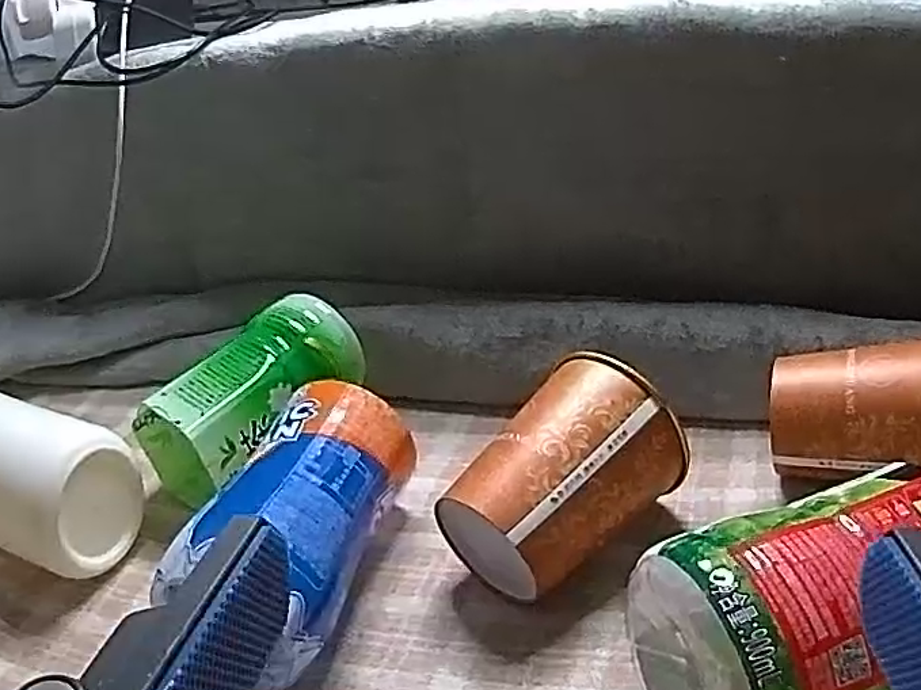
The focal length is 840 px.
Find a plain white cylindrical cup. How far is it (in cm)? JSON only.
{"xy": [40, 483], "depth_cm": 29.2}
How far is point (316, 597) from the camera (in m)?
0.261
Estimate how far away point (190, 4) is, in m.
0.462
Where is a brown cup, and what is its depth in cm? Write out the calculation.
Position in the image: (590, 453)
Edge pixels: (513, 421), (608, 537)
Apparent size = √((608 - 513)² + (537 - 421)²) = 150 px
Physical size ≈ 5.6 cm
Distance = focal length · physical size / apparent size = 840 · 5.6 / 150 = 31.4 cm
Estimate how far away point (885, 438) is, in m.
0.315
